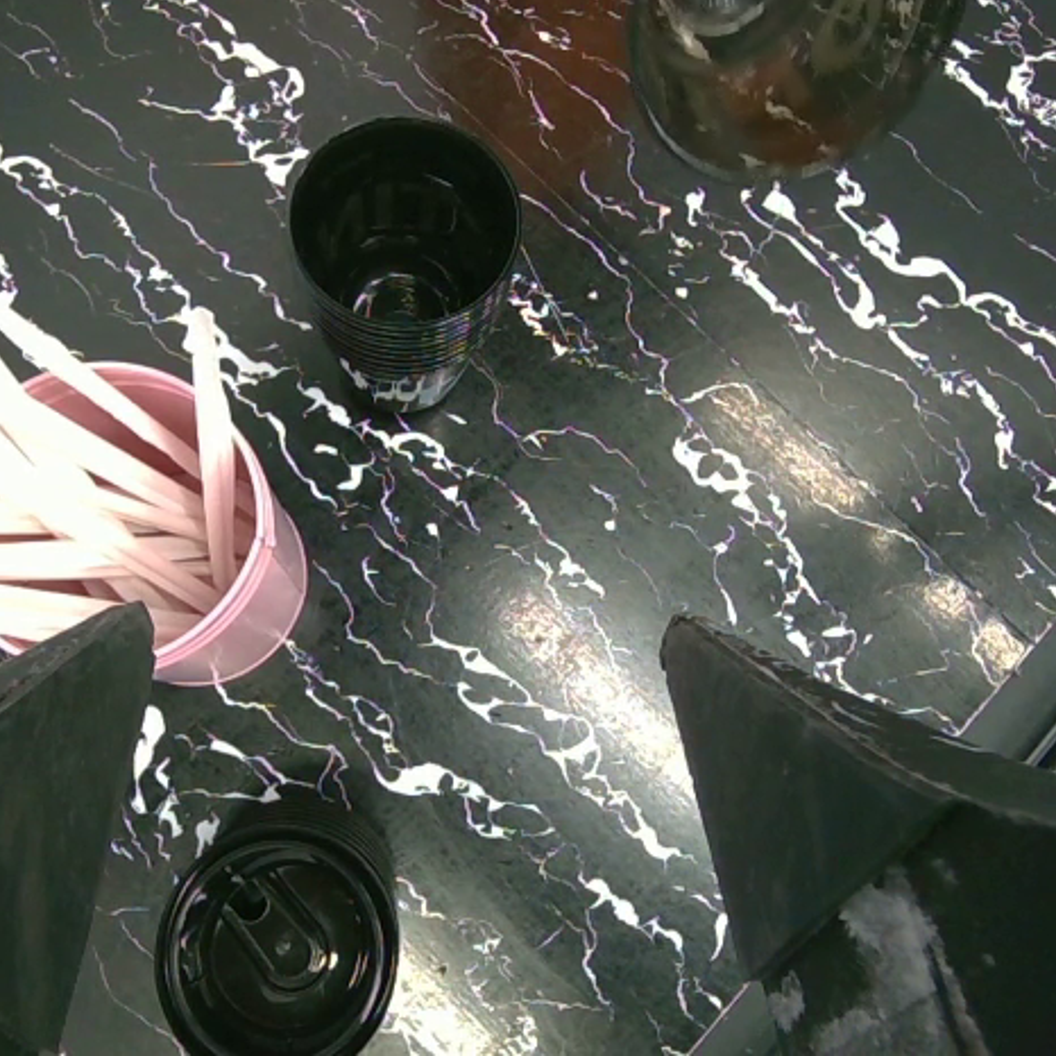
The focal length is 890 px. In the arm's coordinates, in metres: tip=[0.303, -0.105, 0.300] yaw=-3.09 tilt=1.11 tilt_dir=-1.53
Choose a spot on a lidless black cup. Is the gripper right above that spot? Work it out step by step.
Lidless black cup: at (404, 207)
Where the gripper would land: (398, 702)
Error right in the picture: about -0.002 m
Error up in the picture: about 0.205 m
Picture right, in the arm's axes = (cos(yaw), sin(yaw)) = (cos(-3.09), sin(-3.09)) = (-0.999, -0.052)
Picture up, in the arm's axes = (-sin(yaw), cos(yaw)) = (0.052, -0.999)
Move = error right * picture right + error up * picture up = -0.002 * (-0.999, -0.052) + 0.205 * (0.052, -0.999) = (0.013, -0.205) m
New position = tip + move = (0.303, -0.105) + (0.013, -0.205) = (0.316, -0.310) m
Distance to move = sqrt(0.013^2 + (-0.205)^2) = 0.205 m
Lined up (within 0.02 m)? 0.205 >= 0.02, so no
